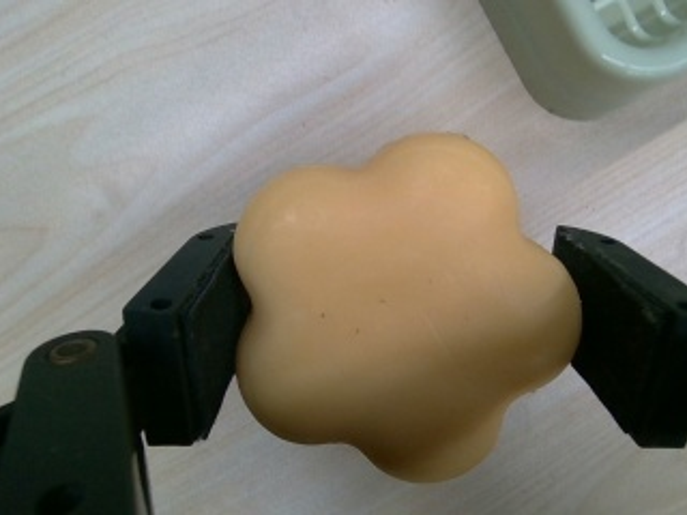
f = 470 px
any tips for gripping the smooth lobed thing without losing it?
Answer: Hold it with firm, even pressure, since its smooth rounded sides could slip.
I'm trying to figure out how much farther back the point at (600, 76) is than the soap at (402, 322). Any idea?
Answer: 35 mm
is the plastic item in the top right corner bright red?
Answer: No, it's pale green.
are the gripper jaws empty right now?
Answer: No, there's a flower-shaped object between them.
